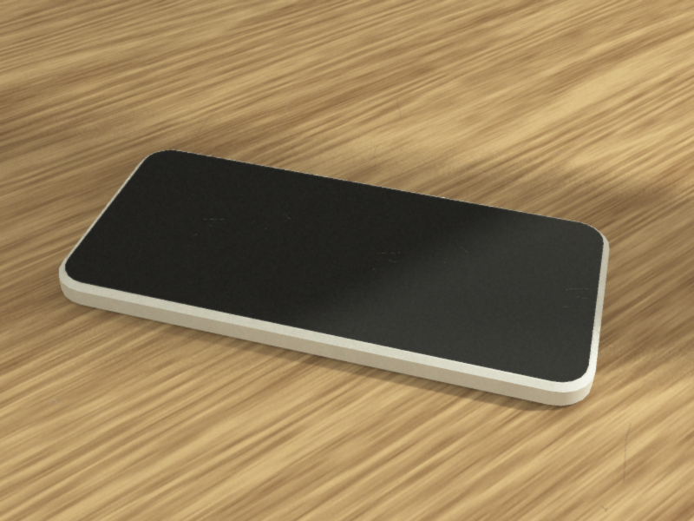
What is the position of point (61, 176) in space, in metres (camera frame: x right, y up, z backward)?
(-0.095, 0.028, -0.333)

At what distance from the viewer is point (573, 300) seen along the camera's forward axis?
0.916 feet

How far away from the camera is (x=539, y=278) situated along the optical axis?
286 mm

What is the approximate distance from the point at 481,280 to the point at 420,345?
3.3 cm

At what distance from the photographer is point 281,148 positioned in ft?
1.144

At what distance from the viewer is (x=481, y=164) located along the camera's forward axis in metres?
0.344

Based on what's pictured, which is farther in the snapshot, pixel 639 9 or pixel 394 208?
pixel 639 9

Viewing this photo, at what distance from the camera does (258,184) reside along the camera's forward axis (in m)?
0.318

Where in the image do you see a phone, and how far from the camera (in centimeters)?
(351, 273), 28.5 centimeters

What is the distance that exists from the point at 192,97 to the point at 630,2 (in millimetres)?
205

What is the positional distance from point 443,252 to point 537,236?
3.0 centimetres

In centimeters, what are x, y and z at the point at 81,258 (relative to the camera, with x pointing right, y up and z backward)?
(-7.6, 0.1, -28.8)

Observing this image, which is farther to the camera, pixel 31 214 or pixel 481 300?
pixel 31 214

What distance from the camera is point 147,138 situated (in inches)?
13.84

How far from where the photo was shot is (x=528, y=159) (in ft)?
1.140

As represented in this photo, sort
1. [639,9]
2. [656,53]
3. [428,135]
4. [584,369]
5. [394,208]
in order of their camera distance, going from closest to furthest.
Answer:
1. [584,369]
2. [394,208]
3. [428,135]
4. [656,53]
5. [639,9]

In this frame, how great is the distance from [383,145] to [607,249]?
9.2cm

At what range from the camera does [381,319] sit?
0.271 metres
